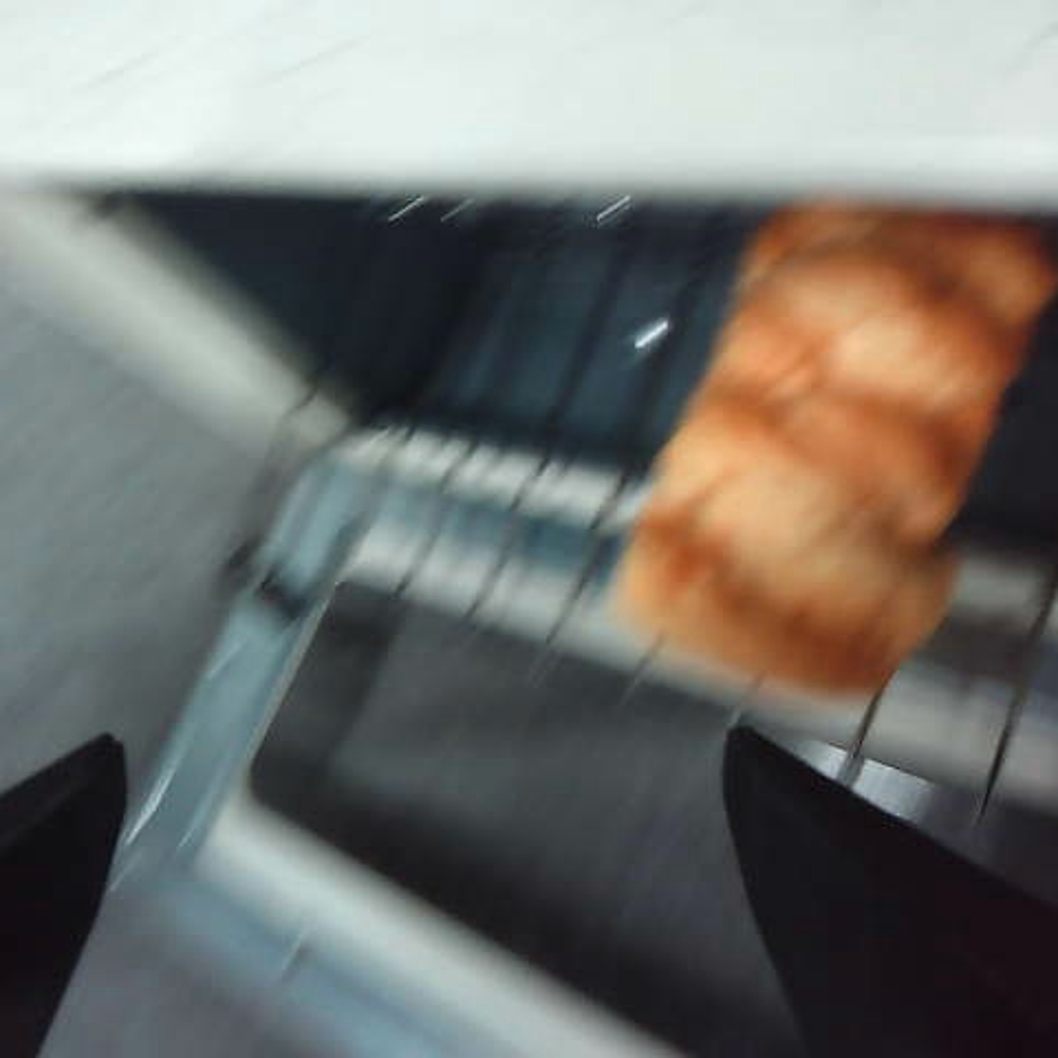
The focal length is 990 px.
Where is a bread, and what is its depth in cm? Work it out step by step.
Pixel: (785, 560)
Opposite edges: (699, 387), (968, 478)
Size in the image = sqrt((968 - 699)^2 + (478 - 387)^2) = 284 px
Physical size ≈ 4.7 cm
Distance from the camera = focal length * physical size / size in the image = 990 * 4.7 / 284 = 16.4 cm
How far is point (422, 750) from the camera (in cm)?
32.9
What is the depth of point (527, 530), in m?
0.336
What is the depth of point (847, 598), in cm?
16.6
